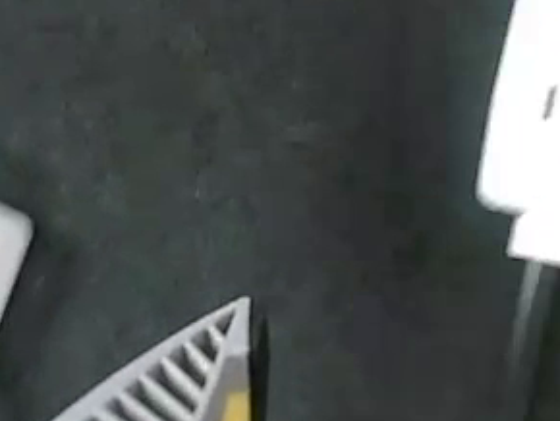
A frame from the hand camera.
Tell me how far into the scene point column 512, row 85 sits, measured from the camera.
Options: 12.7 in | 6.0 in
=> 6.0 in
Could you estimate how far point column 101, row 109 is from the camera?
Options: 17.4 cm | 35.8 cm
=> 17.4 cm
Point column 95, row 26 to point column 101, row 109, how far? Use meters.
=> 0.017 m.
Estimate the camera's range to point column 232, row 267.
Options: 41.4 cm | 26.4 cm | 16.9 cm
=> 16.9 cm
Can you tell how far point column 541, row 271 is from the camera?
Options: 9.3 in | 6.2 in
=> 6.2 in
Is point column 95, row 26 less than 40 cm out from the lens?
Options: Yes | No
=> Yes
